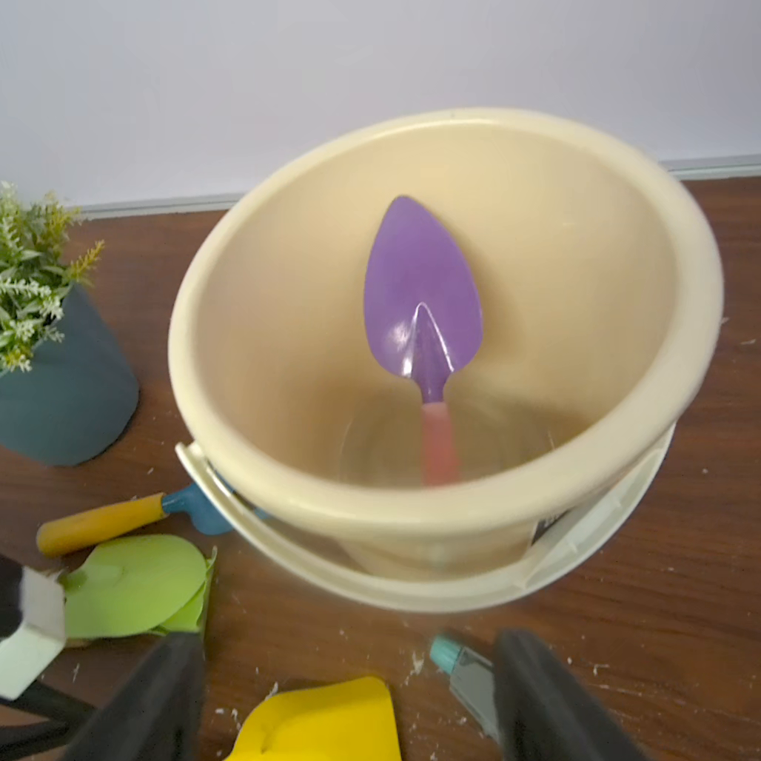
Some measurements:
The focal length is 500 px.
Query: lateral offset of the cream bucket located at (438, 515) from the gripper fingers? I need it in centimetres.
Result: Right by 3.4 centimeters
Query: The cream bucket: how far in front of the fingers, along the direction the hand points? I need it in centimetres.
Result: 5.5 centimeters
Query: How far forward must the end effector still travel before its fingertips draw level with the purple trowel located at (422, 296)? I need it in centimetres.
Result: 21.6 centimeters
